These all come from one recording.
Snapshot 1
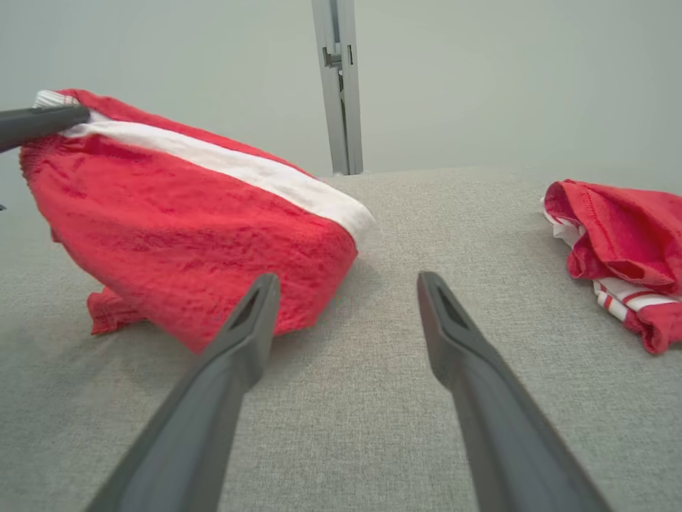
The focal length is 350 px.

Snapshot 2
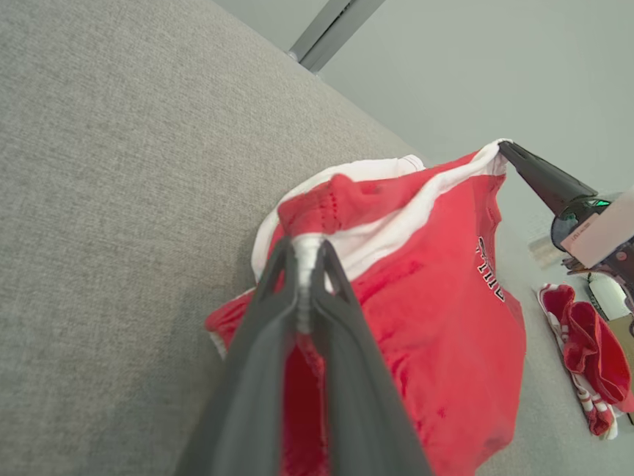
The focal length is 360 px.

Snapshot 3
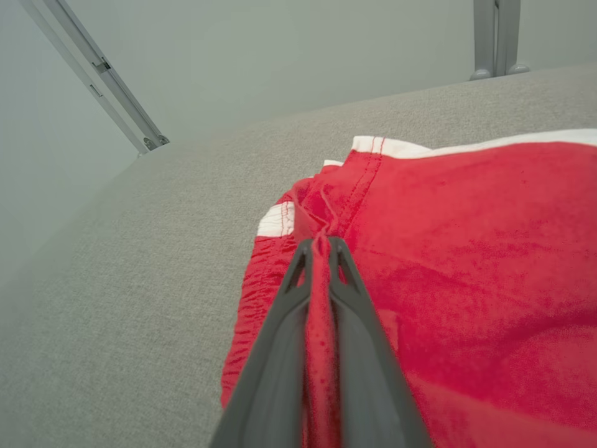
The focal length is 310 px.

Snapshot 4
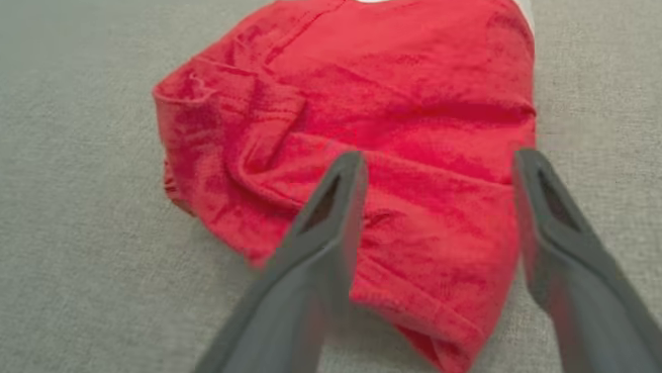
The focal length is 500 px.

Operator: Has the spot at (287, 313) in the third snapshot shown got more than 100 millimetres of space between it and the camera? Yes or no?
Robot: no
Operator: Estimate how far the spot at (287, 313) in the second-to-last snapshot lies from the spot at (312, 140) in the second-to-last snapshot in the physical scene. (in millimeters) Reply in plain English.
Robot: The spot at (312, 140) in the second-to-last snapshot and the spot at (287, 313) in the second-to-last snapshot are 287 millimetres apart.
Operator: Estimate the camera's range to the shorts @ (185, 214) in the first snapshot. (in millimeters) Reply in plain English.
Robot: Measured from the camera, the shorts @ (185, 214) in the first snapshot is 197 millimetres away.
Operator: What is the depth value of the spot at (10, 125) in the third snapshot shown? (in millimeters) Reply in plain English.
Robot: The range from the camera to the spot at (10, 125) in the third snapshot shown is 701 millimetres.
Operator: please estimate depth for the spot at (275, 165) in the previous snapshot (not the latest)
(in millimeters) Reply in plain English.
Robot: In camera coordinates, the spot at (275, 165) in the previous snapshot (not the latest) has a depth of 322 millimetres.
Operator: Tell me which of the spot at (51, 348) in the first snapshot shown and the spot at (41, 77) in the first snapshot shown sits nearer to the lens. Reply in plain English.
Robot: Of the spot at (51, 348) in the first snapshot shown and the spot at (41, 77) in the first snapshot shown, the camera is closer to the spot at (51, 348) in the first snapshot shown.
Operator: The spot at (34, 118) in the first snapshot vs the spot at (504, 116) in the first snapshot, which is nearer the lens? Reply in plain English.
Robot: Between the spot at (504, 116) in the first snapshot and the spot at (34, 118) in the first snapshot, the nearer to the camera turns out to be the spot at (34, 118) in the first snapshot.
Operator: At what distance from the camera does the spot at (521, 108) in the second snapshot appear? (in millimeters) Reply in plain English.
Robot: The photo places the spot at (521, 108) in the second snapshot at a depth of 817 millimetres.
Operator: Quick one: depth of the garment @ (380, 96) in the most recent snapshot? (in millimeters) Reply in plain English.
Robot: In camera coordinates, the garment @ (380, 96) in the most recent snapshot has a depth of 214 millimetres.
